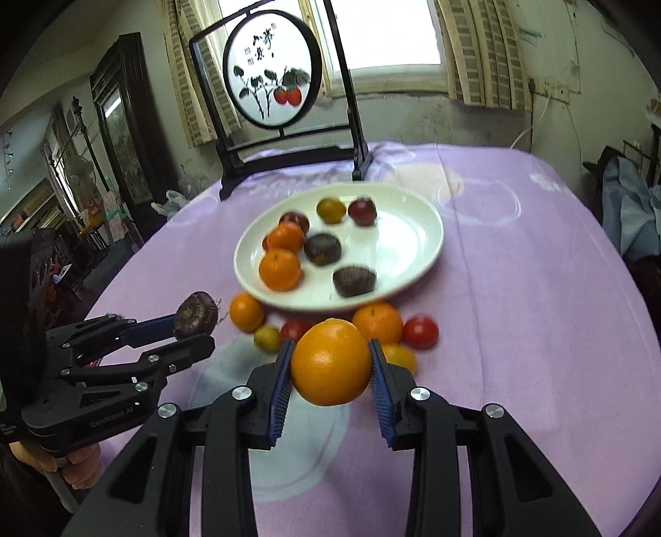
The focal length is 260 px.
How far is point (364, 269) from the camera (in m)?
0.243
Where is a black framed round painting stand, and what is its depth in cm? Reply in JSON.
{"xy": [272, 93], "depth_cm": 42.5}
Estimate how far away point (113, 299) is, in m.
0.363
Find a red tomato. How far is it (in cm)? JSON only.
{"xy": [421, 331], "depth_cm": 19.2}
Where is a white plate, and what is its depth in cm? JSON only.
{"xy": [403, 245], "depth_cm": 29.5}
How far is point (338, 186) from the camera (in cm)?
38.9
